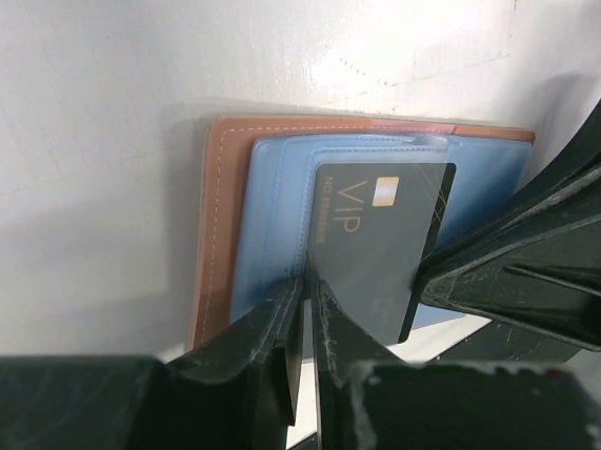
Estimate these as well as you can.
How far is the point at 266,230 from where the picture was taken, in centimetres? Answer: Roughly 13.1 cm
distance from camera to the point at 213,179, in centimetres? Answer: Roughly 11.7 cm
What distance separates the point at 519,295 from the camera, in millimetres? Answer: Roughly 164 mm
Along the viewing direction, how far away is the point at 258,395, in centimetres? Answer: Roughly 7.0 cm
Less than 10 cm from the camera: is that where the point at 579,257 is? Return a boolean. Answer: False
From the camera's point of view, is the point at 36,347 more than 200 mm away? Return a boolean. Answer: False
